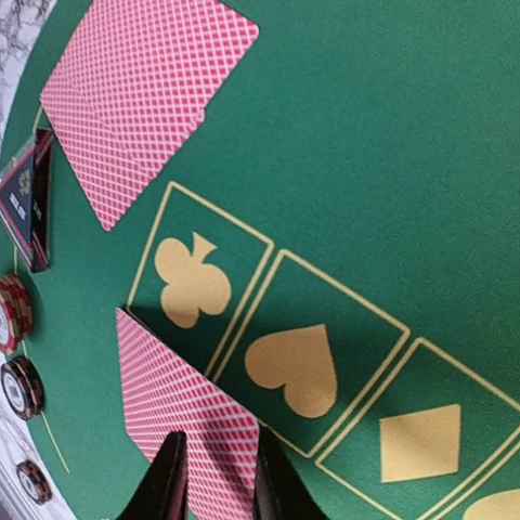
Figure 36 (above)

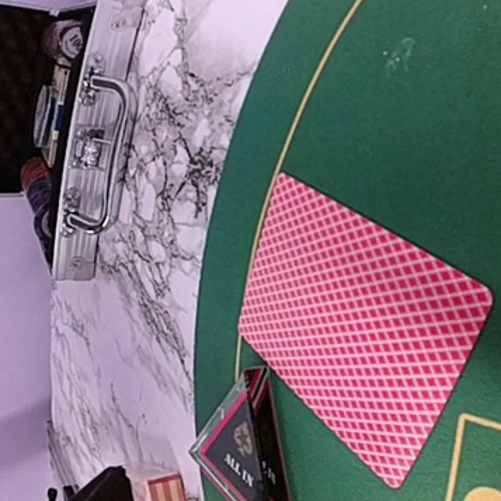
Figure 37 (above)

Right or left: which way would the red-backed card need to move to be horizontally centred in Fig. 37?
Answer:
Left
